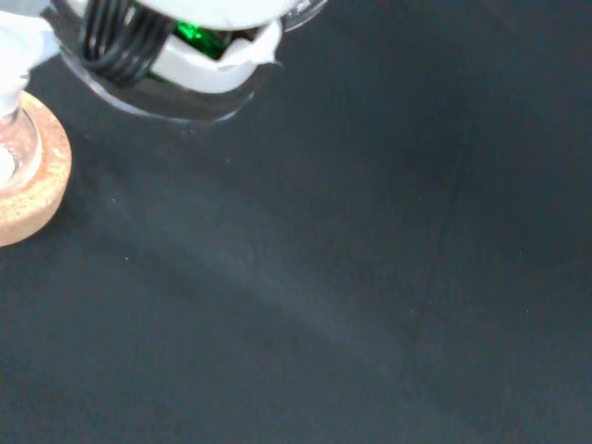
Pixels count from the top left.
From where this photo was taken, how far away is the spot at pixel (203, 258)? Around 33.0 centimeters.
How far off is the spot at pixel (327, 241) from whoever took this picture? Around 37.7 centimeters.
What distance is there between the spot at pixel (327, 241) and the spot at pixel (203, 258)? Around 8.9 centimeters.
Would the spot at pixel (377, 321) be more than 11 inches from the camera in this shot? Yes.
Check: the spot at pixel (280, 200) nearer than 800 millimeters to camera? Yes.
